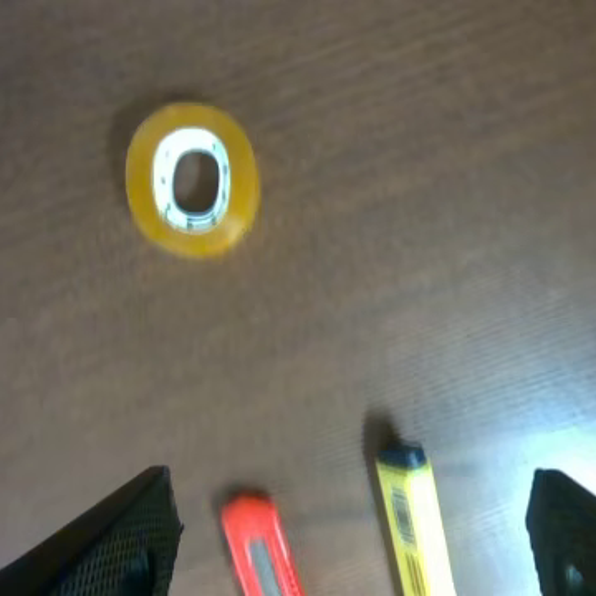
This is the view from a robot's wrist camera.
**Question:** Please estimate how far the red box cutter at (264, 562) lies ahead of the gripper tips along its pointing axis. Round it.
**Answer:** About 9 centimetres.

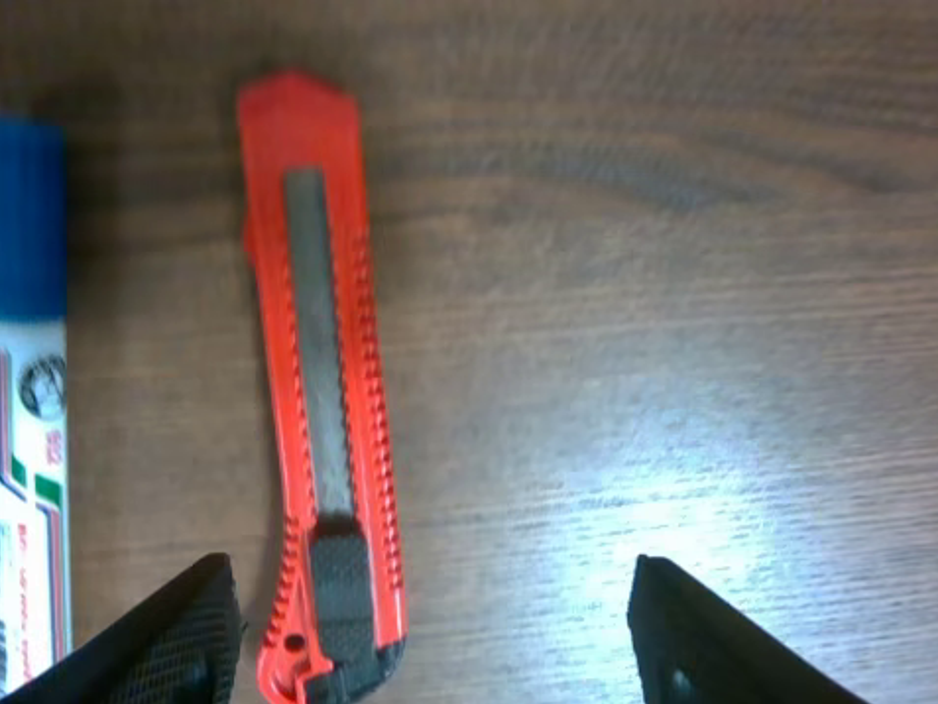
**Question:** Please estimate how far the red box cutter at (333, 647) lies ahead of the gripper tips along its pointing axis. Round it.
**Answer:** About 4 centimetres.

